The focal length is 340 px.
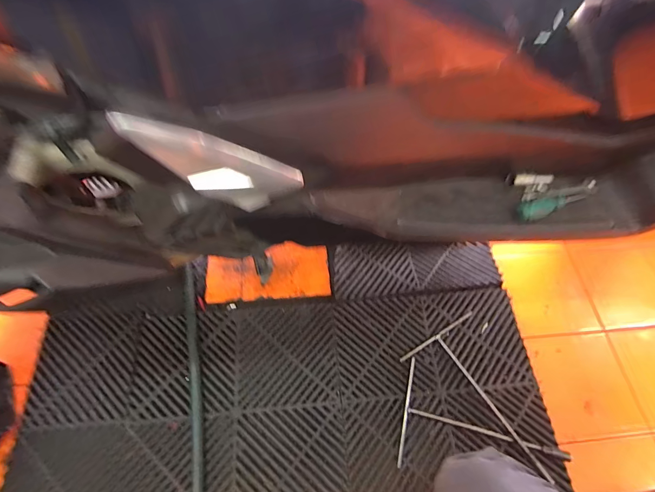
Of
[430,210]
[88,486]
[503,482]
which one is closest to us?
[503,482]

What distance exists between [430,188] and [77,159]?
0.48 meters

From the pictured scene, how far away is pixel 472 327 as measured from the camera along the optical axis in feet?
2.37

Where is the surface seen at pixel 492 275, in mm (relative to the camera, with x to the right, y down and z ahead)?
(379, 68, 774)

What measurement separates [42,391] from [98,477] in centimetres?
19.5

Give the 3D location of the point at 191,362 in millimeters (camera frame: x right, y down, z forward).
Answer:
(-267, 229, 662)

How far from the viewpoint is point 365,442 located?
2.040 feet

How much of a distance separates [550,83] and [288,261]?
571mm

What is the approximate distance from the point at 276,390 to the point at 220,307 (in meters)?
0.21

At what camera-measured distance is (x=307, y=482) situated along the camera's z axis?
0.59 meters

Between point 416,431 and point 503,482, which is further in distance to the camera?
point 416,431

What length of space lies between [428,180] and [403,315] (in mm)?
334

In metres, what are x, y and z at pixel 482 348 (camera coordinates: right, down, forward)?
(0.325, 0.215, 0.705)

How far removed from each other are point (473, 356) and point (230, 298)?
1.739ft

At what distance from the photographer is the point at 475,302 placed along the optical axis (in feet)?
2.44

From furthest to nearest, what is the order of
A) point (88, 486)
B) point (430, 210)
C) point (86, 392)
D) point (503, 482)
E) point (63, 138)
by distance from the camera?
point (86, 392) → point (88, 486) → point (430, 210) → point (63, 138) → point (503, 482)

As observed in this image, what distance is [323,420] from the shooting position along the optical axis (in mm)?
637

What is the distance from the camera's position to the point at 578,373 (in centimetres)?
69.3

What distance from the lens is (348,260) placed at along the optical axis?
0.78m

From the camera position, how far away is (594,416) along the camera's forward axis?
663mm

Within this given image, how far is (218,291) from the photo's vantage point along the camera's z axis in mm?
742

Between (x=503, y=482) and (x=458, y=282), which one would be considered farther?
(x=458, y=282)

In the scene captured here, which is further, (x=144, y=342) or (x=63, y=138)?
(x=144, y=342)
